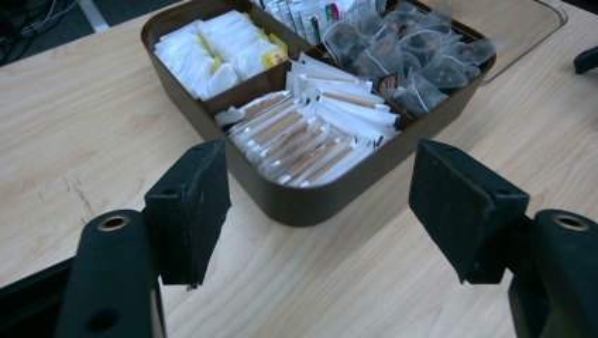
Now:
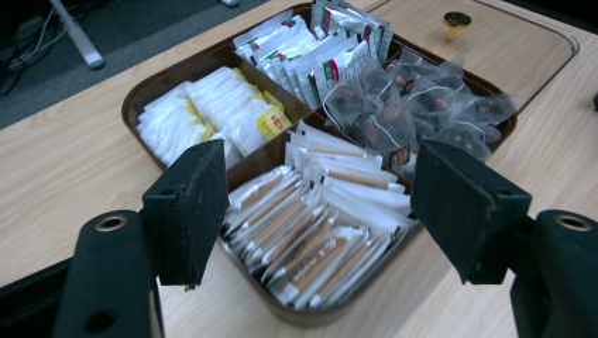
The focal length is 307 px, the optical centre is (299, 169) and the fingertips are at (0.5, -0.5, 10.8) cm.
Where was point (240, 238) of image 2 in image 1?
[242, 139]
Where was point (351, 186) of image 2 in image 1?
[343, 104]
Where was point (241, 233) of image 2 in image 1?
[244, 135]
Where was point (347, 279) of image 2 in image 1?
[333, 172]
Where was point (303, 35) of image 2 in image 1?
out of view
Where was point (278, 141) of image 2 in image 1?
[280, 69]
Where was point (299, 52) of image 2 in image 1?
out of view
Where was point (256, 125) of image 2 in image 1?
[261, 60]
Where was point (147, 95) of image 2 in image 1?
[163, 27]
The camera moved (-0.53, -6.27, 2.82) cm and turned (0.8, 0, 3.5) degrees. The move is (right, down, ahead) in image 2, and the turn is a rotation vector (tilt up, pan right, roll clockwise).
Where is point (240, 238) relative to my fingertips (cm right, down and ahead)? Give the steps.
In image 1: (242, 139)
Lens distortion: small
With the camera's turn undone = (242, 139) rotated by (-0.8, 0, -3.5) degrees = (240, 147)
Parallax in y = 147 - 238 = -91 px
Pixels from centre = 147 - 169 = -22 px
Depth = (focal length * move down - pixels from centre * move ahead) / parallax = (307 * (-6.27) - (-22) * 2.82) / (-91) = (-1924.89 - (-62.04)) / (-91) = -1862.85 / (-91) = 20.5 cm
Right of the camera = (x - centre x) * depth / focal length = (240 - 299) * 20.5 / 307 = -3.9 cm
Down from the camera = (y - centre y) * depth / focal length = (238 - 169) * 20.5 / 307 = 4.6 cm
Offset = (right, down, depth) - fingertips = (-3.9, 4.6, 20.5) - (0.5, -0.5, 10.8) = (-4.4, 5.1, 9.7) cm
Between the fingers? no
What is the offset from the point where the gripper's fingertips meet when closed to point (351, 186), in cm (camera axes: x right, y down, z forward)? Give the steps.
In image 1: (343, 104)
Lens distortion: small
With the camera's turn undone = (343, 104) rotated by (-0.8, 0, -3.5) degrees = (339, 106)
Parallax in y = 106 - 186 = -80 px
Pixels from centre = 106 - 169 = -63 px
Depth = (focal length * move down - pixels from centre * move ahead) / parallax = (307 * (-6.27) - (-63) * 2.82) / (-80) = (-1924.89 - (-177.66)) / (-80) = -1747.23 / (-80) = 21.8 cm
Right of the camera = (x - centre x) * depth / focal length = (351 - 299) * 21.8 / 307 = 3.7 cm
Down from the camera = (y - centre y) * depth / focal length = (186 - 169) * 21.8 / 307 = 1.2 cm
Offset = (right, down, depth) - fingertips = (3.7, 1.2, 21.8) - (0.5, -0.5, 10.8) = (3.2, 1.7, 11.0) cm
Between the fingers? no
